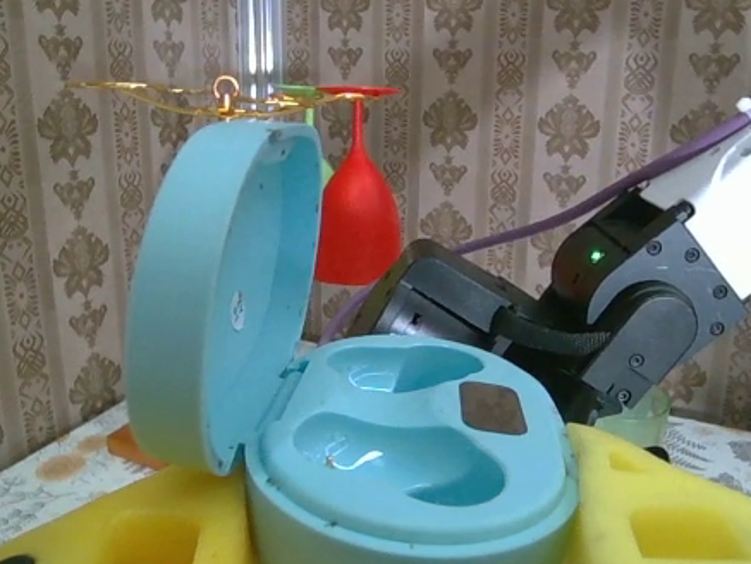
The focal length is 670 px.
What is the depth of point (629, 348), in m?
0.29
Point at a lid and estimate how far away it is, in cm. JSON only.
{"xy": [208, 258], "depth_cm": 6.0}
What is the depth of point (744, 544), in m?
0.06
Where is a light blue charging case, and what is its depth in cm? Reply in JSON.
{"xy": [409, 465], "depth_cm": 7.9}
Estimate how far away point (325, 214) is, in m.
0.58
